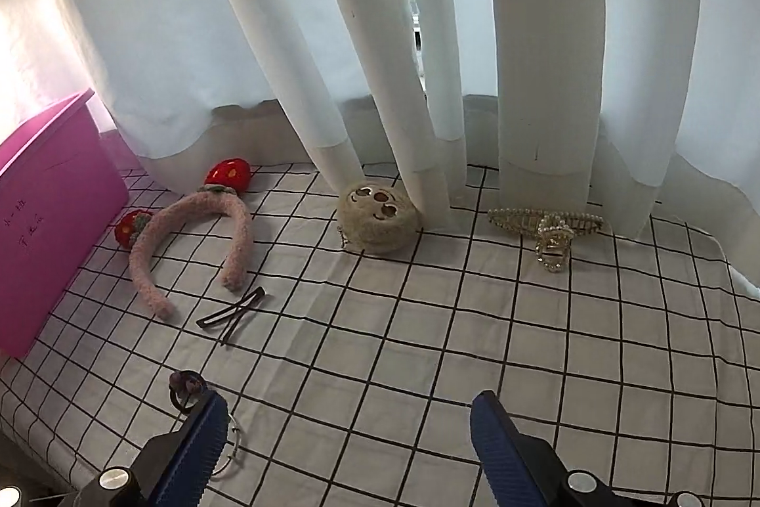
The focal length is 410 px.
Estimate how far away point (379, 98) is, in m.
0.28
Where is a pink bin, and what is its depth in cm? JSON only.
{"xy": [6, 245], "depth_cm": 33.7}
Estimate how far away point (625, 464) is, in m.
0.21
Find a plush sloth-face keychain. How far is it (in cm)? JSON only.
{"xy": [378, 218], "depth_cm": 33.8}
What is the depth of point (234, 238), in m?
0.38
